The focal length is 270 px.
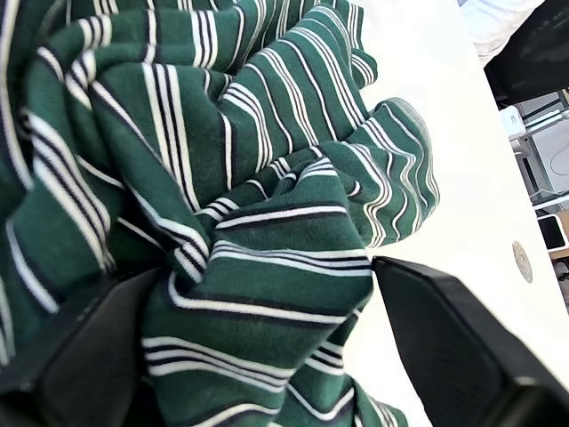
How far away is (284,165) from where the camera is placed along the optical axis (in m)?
0.116

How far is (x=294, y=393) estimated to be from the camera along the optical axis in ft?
0.300

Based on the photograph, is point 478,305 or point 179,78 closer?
point 478,305

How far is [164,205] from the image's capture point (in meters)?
0.083

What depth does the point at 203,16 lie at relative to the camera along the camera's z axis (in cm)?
11.8

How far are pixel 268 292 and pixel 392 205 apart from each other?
9.5 centimetres

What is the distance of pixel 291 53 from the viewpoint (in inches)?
5.05

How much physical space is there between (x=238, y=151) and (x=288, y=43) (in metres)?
0.068

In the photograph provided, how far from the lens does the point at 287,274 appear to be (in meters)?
0.086

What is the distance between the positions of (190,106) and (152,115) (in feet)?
0.043

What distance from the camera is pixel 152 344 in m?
0.078

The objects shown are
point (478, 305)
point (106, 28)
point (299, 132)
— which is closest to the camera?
point (478, 305)

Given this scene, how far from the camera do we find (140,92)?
8.4cm

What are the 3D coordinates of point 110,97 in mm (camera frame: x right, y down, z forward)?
(-51, -40, 80)

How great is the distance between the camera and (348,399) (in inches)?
3.90

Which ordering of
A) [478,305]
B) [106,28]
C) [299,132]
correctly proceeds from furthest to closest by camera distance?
[299,132] → [106,28] → [478,305]

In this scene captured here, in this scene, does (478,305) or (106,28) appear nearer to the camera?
(478,305)

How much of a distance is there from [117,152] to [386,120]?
0.145 metres

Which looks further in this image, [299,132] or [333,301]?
[299,132]

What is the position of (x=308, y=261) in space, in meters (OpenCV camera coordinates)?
(0.009, 0.010, 0.090)

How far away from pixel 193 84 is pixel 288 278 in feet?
0.243

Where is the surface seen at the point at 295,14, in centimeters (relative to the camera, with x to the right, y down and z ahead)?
(0.8, -12.6, 15.5)

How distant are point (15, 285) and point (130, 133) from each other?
0.053 meters
